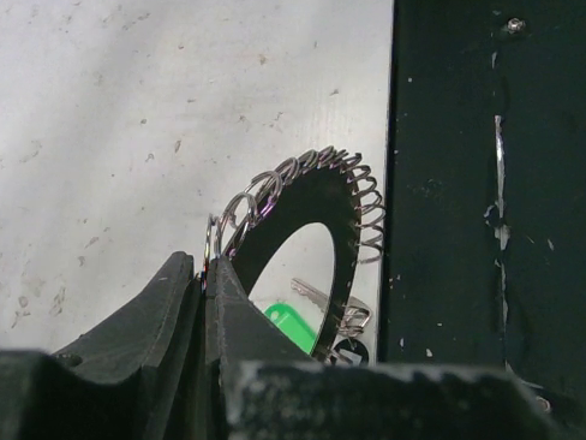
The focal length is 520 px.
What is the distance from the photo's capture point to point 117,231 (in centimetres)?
37.7

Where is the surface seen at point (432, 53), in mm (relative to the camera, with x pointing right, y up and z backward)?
(97, 117, -378)

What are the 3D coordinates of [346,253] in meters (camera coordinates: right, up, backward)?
(0.023, -0.015, -0.243)

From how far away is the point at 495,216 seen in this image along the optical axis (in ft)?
1.053

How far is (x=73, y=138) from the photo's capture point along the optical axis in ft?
1.399

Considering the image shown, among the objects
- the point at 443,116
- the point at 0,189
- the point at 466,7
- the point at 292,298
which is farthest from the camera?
the point at 0,189

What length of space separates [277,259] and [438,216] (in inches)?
4.00

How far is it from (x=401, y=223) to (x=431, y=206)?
0.021 m

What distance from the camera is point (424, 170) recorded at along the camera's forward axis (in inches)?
13.51

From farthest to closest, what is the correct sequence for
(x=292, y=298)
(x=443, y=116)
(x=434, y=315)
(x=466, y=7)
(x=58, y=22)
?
(x=58, y=22)
(x=466, y=7)
(x=443, y=116)
(x=292, y=298)
(x=434, y=315)

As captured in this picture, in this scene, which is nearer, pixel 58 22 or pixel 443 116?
pixel 443 116

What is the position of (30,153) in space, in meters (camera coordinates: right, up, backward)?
(-0.232, 0.059, -0.431)

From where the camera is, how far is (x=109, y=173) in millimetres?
401

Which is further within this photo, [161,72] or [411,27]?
[161,72]

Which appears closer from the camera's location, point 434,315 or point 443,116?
point 434,315

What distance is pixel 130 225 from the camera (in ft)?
1.235

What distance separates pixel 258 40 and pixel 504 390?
1.379 feet

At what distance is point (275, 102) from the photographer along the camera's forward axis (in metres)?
0.393

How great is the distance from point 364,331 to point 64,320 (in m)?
0.209

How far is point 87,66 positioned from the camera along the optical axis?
0.460m

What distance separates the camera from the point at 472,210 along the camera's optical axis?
32.5cm

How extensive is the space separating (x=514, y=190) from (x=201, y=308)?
25.3cm

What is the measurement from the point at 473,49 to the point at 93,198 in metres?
0.299
